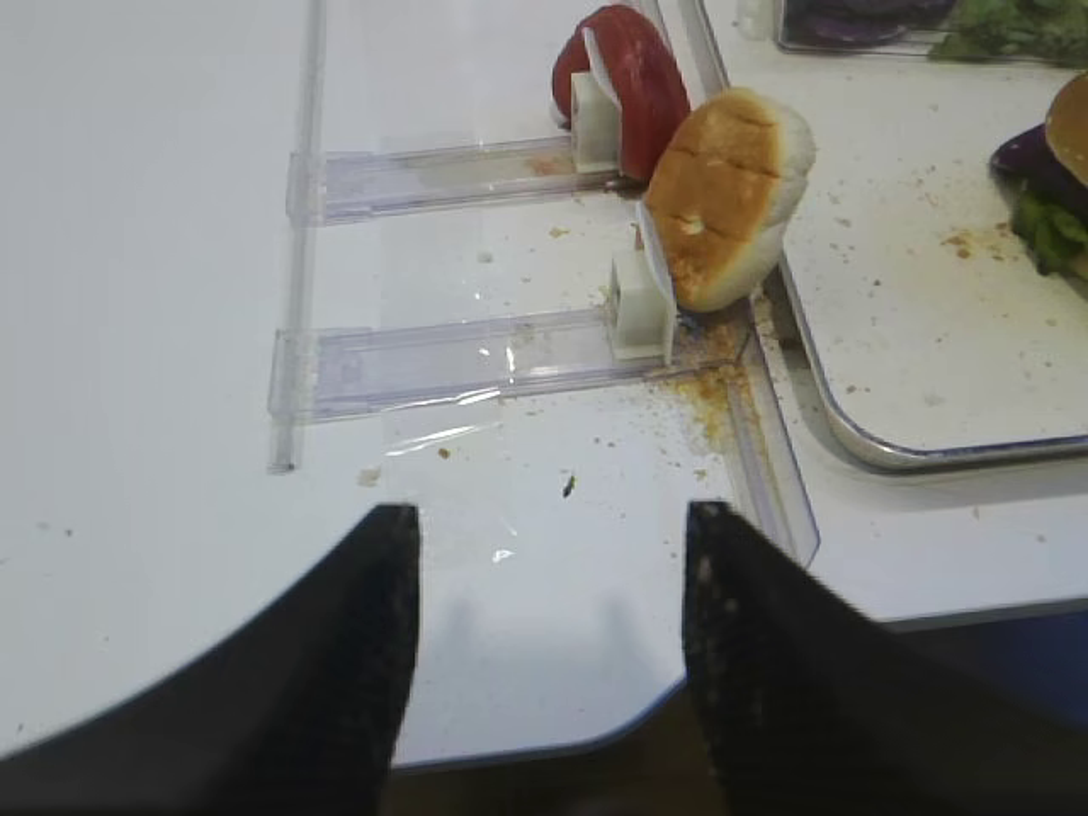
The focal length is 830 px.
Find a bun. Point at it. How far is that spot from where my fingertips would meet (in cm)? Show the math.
Where the fingertips would meet: pixel (552, 561), depth ≈ 12.1 cm
Bun: pixel (726, 186), depth ≈ 33.1 cm
Ahead = object depth - fingertip depth = 33.1 - 12.1 = 21.0 cm
Right of the fingertips ≈ 7.1 cm
Down from the fingertips ≈ -10.1 cm
Distance = √(ahead² + right² + down²) = √(21.0² + 7.1² + (-10.1)²) = 24.4 cm
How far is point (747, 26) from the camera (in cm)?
46.0
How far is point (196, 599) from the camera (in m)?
0.308
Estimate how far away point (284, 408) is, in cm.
35.2
